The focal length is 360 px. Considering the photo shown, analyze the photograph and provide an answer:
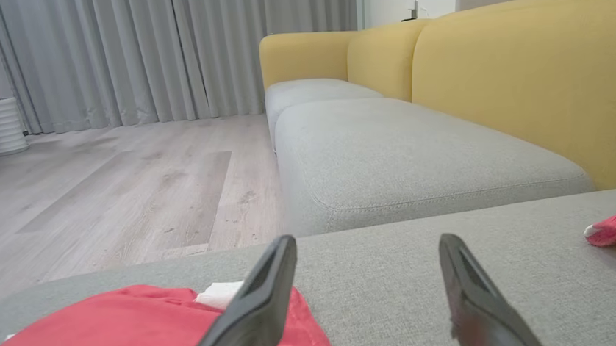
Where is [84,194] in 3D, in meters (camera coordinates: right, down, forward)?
(-1.006, 0.105, 1.785)

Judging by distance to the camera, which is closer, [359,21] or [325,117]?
[325,117]

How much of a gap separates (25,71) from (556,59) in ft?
12.489

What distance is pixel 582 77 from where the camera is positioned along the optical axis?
2.196ft

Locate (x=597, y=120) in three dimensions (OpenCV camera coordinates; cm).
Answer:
(56.4, -10.9, 63.4)

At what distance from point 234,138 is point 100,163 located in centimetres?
79.3

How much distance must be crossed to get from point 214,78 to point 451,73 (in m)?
2.678

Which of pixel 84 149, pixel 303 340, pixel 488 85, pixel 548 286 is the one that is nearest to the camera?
pixel 303 340

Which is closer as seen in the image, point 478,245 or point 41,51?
point 478,245

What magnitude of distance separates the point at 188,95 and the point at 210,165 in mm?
1670

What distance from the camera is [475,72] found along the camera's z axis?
1067 millimetres

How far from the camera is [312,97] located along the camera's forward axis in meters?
1.663

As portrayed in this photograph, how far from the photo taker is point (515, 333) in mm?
62

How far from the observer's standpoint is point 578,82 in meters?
0.680

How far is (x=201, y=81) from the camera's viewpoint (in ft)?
11.452

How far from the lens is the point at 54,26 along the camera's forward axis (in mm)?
3233

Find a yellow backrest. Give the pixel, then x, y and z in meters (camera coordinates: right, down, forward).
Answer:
(595,64), at (0.557, -0.218, 0.640)

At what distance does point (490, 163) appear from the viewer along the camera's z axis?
0.621m
